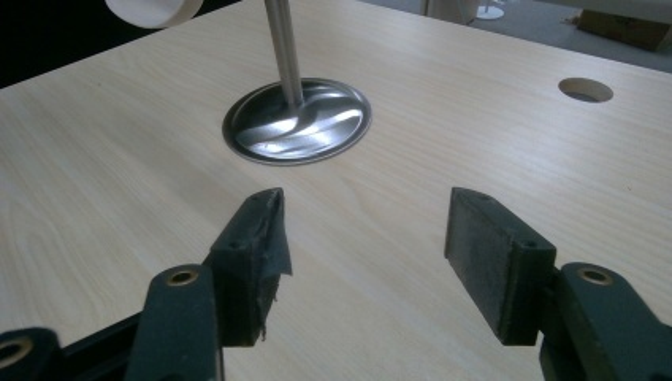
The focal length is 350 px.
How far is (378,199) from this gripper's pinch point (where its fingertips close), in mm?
157

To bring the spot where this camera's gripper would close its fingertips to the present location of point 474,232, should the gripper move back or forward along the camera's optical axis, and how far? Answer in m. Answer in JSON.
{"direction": "back", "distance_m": 0.027}

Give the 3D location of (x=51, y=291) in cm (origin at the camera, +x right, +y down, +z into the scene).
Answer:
(-19.0, 6.8, 22.9)

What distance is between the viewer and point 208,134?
0.338m

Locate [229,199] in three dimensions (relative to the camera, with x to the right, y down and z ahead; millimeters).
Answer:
(-86, 7, 277)

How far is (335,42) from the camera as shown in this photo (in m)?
0.458

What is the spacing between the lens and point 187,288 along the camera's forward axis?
6.2 centimetres

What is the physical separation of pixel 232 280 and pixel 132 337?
0.020m

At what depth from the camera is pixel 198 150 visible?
0.322 meters

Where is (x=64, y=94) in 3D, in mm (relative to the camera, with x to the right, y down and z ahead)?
(-324, -114, 408)

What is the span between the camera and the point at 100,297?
22.4 centimetres

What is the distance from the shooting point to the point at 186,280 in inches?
2.60

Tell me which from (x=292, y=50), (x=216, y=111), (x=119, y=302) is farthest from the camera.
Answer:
(x=216, y=111)

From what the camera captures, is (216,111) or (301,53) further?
(301,53)

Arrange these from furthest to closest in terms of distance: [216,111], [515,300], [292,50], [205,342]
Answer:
[216,111], [292,50], [515,300], [205,342]

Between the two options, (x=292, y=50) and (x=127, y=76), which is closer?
(x=292, y=50)

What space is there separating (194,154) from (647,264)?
35.2 centimetres

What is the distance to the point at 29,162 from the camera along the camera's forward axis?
1.061 ft

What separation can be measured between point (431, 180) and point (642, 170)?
0.166m

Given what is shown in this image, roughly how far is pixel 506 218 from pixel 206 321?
6.6 cm

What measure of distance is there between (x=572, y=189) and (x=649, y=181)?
5.9 centimetres

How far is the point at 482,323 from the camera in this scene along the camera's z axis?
198 mm

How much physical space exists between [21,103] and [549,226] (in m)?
0.553

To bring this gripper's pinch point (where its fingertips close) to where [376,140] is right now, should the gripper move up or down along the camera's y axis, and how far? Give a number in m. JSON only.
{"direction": "up", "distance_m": 0.052}

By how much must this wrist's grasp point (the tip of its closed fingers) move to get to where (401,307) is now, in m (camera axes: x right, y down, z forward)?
(0.031, 0.064, 0.095)

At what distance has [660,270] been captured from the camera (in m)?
0.213

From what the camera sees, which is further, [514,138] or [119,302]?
[514,138]
